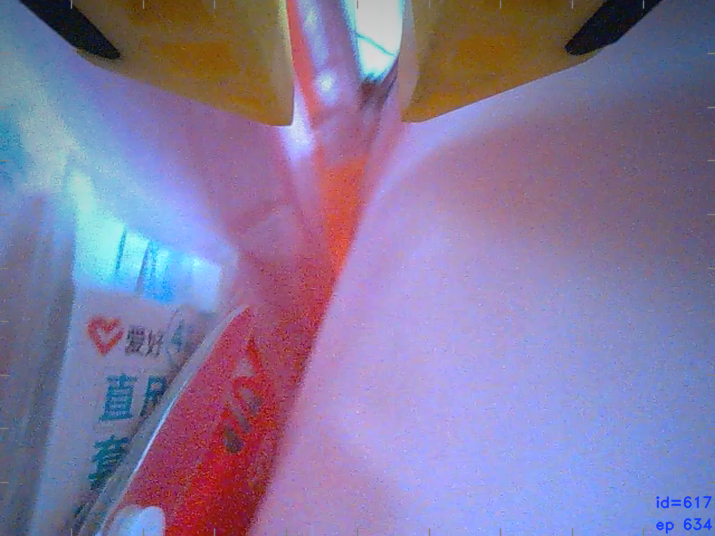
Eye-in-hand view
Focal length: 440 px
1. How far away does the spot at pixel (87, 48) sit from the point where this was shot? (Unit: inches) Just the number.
2.4
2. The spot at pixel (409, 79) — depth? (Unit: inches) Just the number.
3.1
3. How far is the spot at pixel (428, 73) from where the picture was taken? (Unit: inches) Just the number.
2.7
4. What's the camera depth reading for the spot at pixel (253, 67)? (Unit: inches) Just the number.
2.6
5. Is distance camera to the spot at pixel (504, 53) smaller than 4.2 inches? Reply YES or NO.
YES
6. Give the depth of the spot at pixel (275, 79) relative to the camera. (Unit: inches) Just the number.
2.8
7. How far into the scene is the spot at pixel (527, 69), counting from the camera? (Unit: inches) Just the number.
2.7
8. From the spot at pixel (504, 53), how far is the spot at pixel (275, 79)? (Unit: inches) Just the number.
1.4
